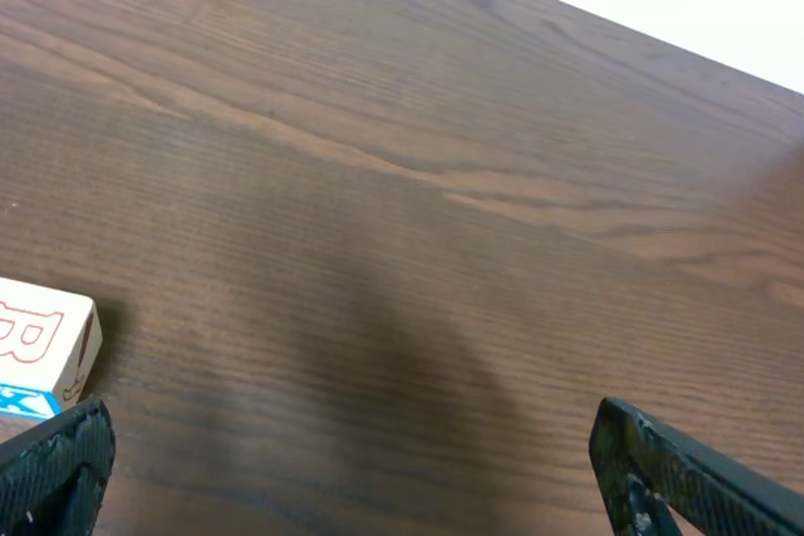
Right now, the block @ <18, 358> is 98 mm from the gripper tips.
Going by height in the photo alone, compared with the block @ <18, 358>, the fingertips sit lower.
